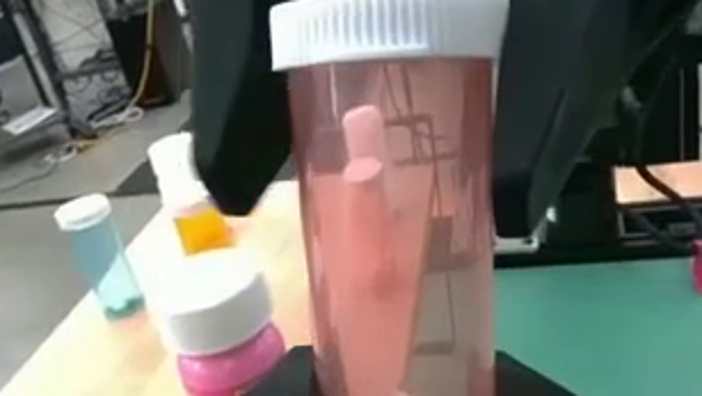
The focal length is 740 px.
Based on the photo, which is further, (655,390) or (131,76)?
(131,76)

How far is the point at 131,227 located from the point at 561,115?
304.2 cm

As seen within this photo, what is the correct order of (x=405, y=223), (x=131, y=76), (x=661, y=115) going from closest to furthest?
(x=405, y=223), (x=661, y=115), (x=131, y=76)

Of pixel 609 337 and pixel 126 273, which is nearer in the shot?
pixel 126 273

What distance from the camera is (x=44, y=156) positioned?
4113 millimetres

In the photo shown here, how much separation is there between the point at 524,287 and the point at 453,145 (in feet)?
1.715

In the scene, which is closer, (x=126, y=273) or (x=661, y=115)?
(x=126, y=273)

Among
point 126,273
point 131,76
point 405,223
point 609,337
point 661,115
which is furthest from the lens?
point 131,76

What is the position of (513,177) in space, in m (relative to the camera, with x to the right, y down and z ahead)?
(0.018, -0.002, 0.082)

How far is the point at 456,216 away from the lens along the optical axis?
84 millimetres

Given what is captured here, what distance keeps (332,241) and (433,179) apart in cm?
1.4

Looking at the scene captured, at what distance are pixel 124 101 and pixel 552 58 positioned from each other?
178.48 inches

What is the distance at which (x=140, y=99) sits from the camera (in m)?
4.292

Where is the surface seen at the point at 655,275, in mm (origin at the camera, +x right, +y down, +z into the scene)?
(231, 60, 563)

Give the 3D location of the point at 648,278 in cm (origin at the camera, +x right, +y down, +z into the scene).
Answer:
(22.5, 6.1, 56.3)

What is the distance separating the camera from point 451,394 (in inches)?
3.34

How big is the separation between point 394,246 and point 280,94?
0.031 metres

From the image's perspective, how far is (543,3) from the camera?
0.088m

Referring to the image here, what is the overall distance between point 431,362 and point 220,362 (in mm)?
158

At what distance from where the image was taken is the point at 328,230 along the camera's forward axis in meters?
0.086

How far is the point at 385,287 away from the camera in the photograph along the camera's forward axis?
0.274 ft

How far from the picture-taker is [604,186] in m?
0.571

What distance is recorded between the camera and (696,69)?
98.0 cm
